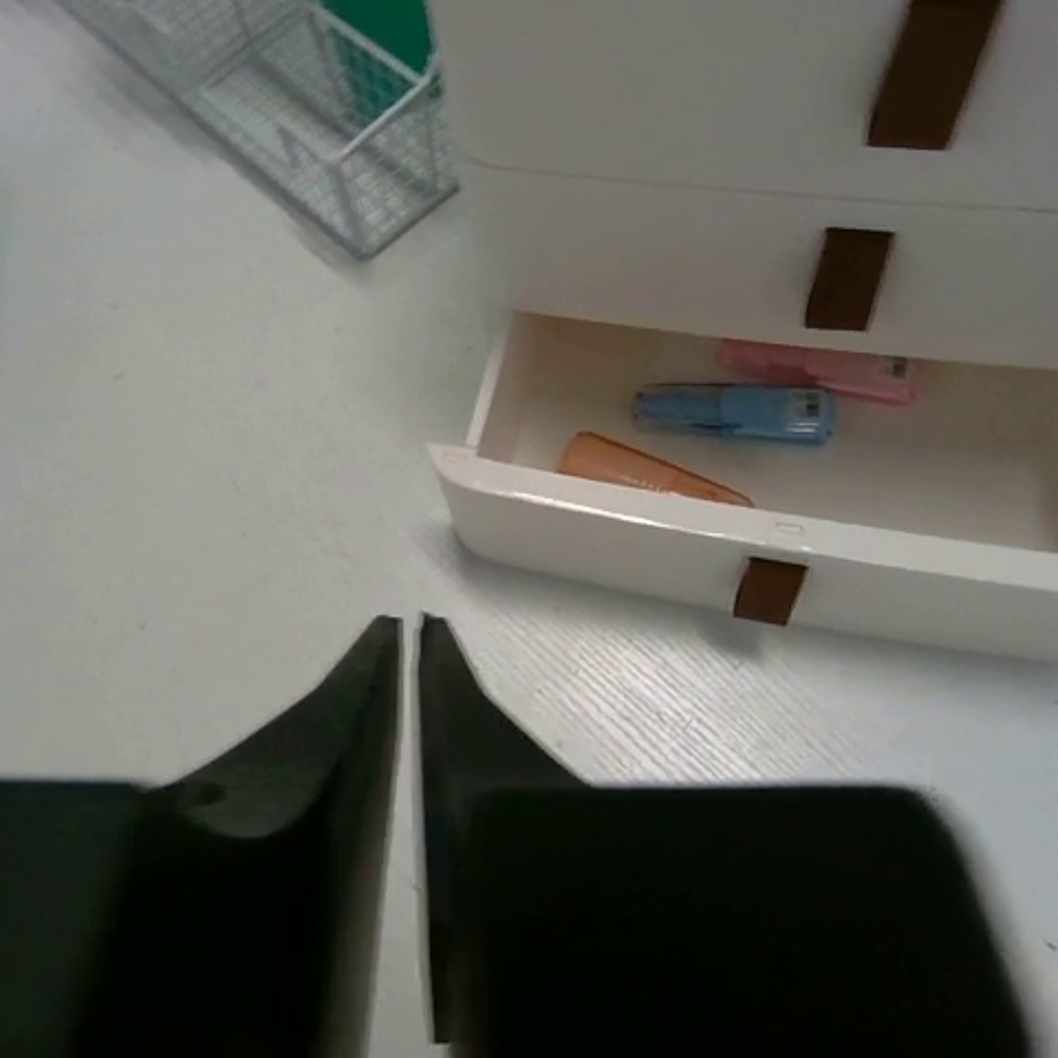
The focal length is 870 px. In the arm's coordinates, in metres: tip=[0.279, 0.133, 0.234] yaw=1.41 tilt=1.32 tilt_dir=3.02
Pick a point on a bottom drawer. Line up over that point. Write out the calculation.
Bottom drawer: pixel (979, 516)
Going straight down, the gripper lands at: (503, 811)
Error right in the picture ≈ 0.205 m
Error up in the picture ≈ 0.116 m
Picture right, in the arm's axes = (cos(yaw), sin(yaw)) = (cos(1.41), sin(1.41)) = (0.160, 0.987)
Picture up, in the arm's axes = (-sin(yaw), cos(yaw)) = (-0.987, 0.160)
Move = error right × picture right + error up × picture up = 0.205 × (0.160, 0.987) + 0.116 × (-0.987, 0.160) = (-0.082, 0.221) m
Goal = tip + move = (0.279, 0.133) + (-0.082, 0.221) = (0.197, 0.354) m
Distance to move = √((-0.082)² + 0.221²) = 0.236 m
Lined up before moving (within 0.02 m)? 0.236 ≥ 0.02, so no
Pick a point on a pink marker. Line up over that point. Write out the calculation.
Pink marker: pixel (860, 375)
Going straight down, the gripper lands at: (503, 811)
Error right in the picture ≈ 0.161 m
Error up in the picture ≈ 0.177 m
Picture right, in the arm's axes = (cos(yaw), sin(yaw)) = (cos(1.41), sin(1.41)) = (0.160, 0.987)
Picture up, in the arm's axes = (-sin(yaw), cos(yaw)) = (-0.987, 0.160)
Move = error right × picture right + error up × picture up = 0.161 × (0.160, 0.987) + 0.177 × (-0.987, 0.160) = (-0.149, 0.187) m
Goal = tip + move = (0.279, 0.133) + (-0.149, 0.187) = (0.130, 0.320) m
Distance to move = √((-0.149)² + 0.187²) = 0.239 m
Lined up before moving (within 0.02 m)? 0.239 ≥ 0.02, so no
